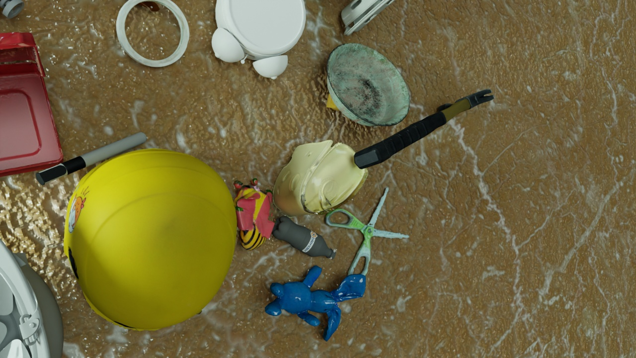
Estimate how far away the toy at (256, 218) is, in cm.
65.4
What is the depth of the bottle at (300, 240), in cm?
69.8
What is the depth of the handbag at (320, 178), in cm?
66.6
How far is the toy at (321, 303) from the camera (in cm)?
68.0
